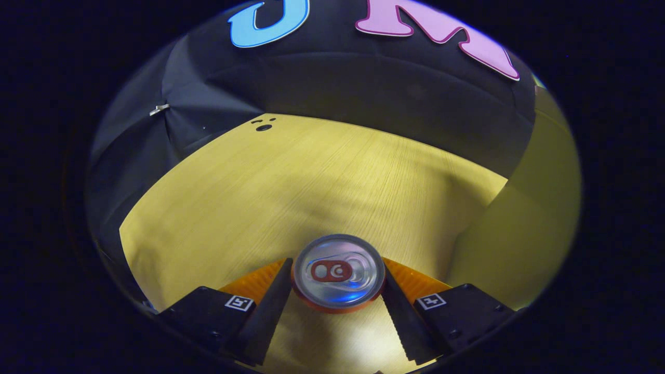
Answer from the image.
Question: Please tell me the depth of the orange pop can seen at 337,272 as seen from the camera.
(a) 59 millimeters (b) 85 millimeters
Answer: b

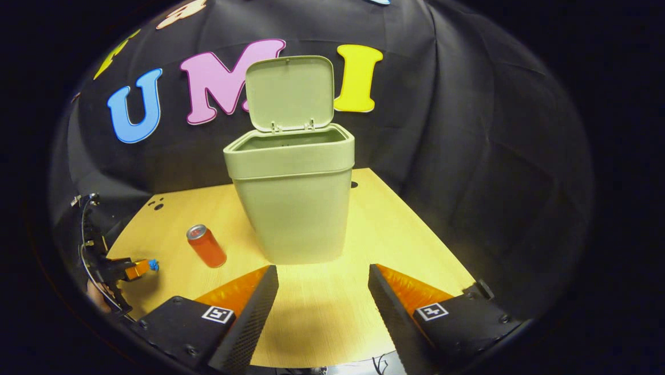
Question: Please tell me the depth of the bin seen at 291,202 as seen from the camera.
(a) 167 millimeters (b) 282 millimeters
Answer: b

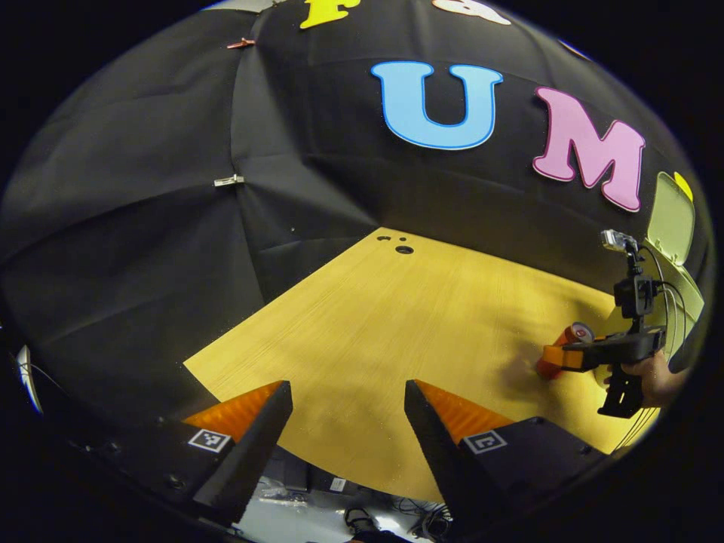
Question: Please tell me the depth of the spot at pixel 267,278 as seen from the camera.
(a) 824 millimeters (b) 392 millimeters (c) 1733 millimeters
Answer: a

